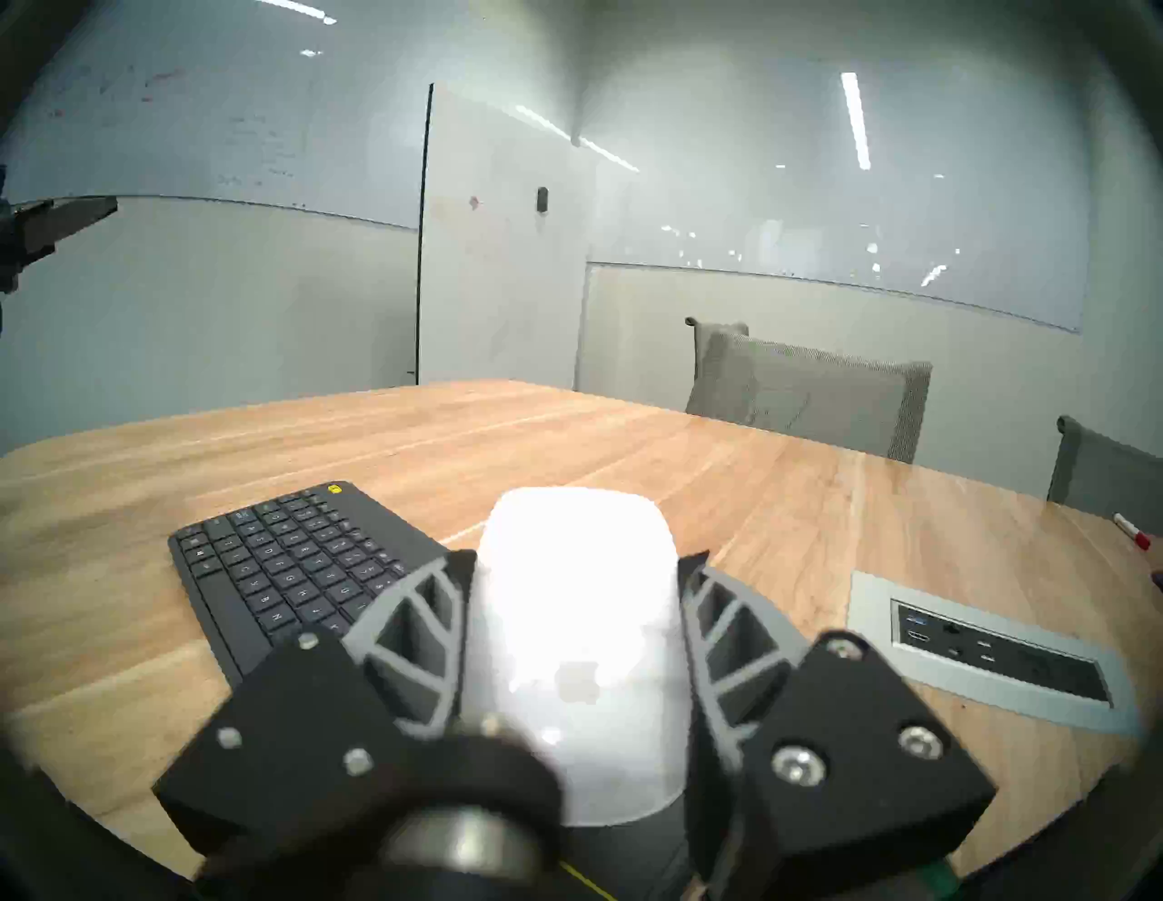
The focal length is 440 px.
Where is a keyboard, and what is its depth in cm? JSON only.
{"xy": [276, 567], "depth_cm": 24.1}
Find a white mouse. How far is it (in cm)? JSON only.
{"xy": [575, 655], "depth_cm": 9.3}
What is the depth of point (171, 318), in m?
1.361
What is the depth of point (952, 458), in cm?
198.0
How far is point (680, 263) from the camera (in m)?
2.635
